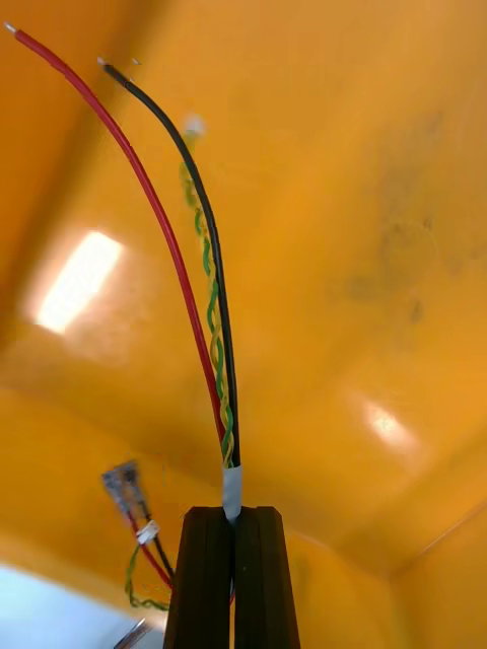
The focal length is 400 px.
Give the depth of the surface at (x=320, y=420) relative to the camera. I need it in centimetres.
20 centimetres
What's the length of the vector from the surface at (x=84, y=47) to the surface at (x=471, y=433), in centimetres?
23 centimetres
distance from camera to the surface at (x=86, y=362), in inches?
7 inches
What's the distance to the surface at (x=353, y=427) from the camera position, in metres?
0.20 metres
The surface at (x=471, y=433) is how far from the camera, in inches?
8 inches
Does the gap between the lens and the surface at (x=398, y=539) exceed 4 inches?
Yes
